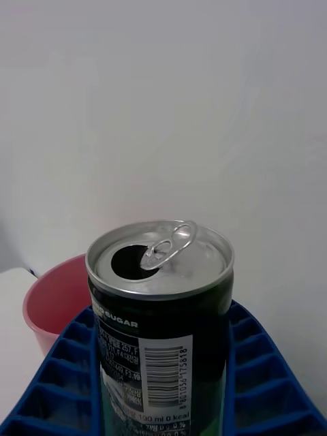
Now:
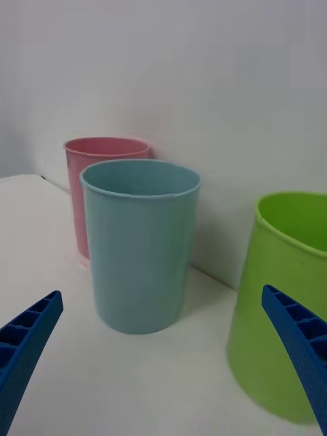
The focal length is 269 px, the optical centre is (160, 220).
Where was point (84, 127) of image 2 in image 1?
[66, 225]
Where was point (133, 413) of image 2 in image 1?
out of view
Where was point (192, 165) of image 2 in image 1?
[245, 302]
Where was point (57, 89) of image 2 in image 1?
[25, 177]
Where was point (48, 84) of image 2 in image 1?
[14, 171]
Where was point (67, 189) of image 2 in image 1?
hidden
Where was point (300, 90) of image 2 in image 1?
out of view
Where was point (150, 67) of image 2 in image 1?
[145, 151]
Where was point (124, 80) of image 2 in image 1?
[108, 169]
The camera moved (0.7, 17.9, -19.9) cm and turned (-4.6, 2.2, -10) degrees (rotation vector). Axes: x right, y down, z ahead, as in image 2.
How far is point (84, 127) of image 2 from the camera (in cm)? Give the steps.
Same point in image 1: (66, 225)
Lens distortion: small
Without the rotation = (66, 225) rotated by (4.6, -2.2, 10) degrees = (56, 186)
Parallax in y = 186 - 127 = 59 px
Pixels from centre = 186 - 220 = -34 px
Depth = (focal length · move down - pixels from centre · move ahead) / parallax = (269 · 17.9 - (-34) · (-19.9)) / 59 = (4815.1 - 676.6) / 59 = 4138.5 / 59 = 70.1 cm
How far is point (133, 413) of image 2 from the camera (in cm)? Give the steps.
Same point in image 1: out of view, so can't triangulate
Depth by eye ≈ 29.8 cm
